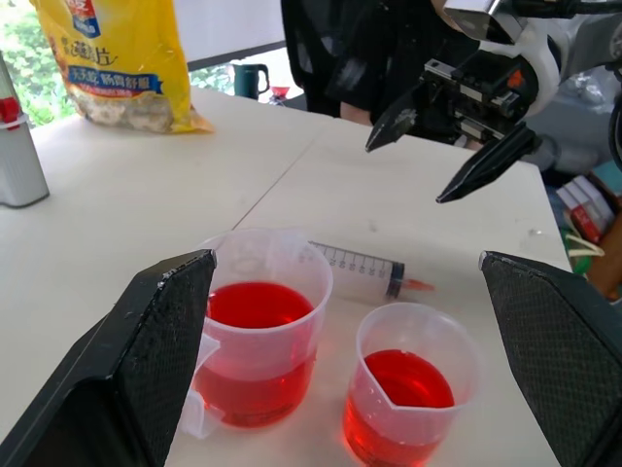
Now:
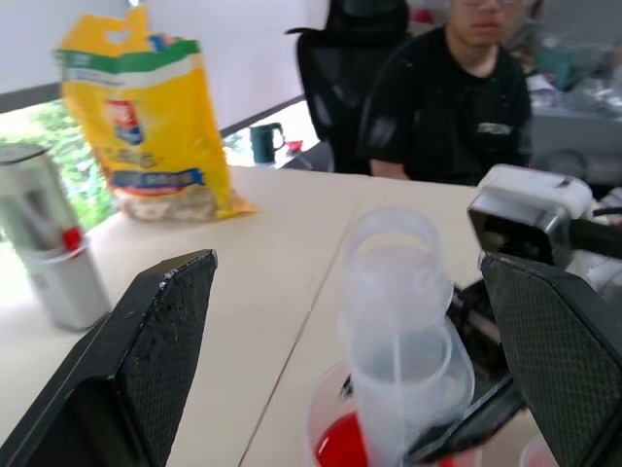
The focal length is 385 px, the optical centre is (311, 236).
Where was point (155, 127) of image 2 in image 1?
[113, 22]
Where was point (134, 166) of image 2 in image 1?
[90, 62]
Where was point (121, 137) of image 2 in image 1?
[77, 28]
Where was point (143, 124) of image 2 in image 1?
[100, 15]
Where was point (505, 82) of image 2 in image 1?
hidden
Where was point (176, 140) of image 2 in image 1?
[134, 41]
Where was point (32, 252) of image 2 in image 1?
out of view
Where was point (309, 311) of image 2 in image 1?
[242, 218]
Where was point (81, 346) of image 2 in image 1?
on the gripper
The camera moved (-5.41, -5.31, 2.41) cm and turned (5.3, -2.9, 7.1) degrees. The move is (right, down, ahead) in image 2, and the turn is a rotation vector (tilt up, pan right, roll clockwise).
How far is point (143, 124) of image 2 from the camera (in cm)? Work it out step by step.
Match in image 1: (100, 15)
Lens distortion: small
Corrected for the turn = (100, 15) rotated by (-5.3, 2.9, -7.1) degrees = (111, 89)
Shift in y = 89 − 124 = -35 px
Pixels from centre = 89 − 236 = -147 px
Depth = (focal length × move down − pixels from centre × move ahead) ÷ shift = (385 × (-5.31) − (-147) × 2.41) ÷ (-35) = (-2044.35 − (-354.27)) ÷ (-35) = -1690.08 ÷ (-35) = 48.3 cm
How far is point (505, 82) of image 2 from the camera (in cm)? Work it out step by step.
Match in image 1: hidden, so can't triangulate
Estimated depth ≈ 91.5 cm
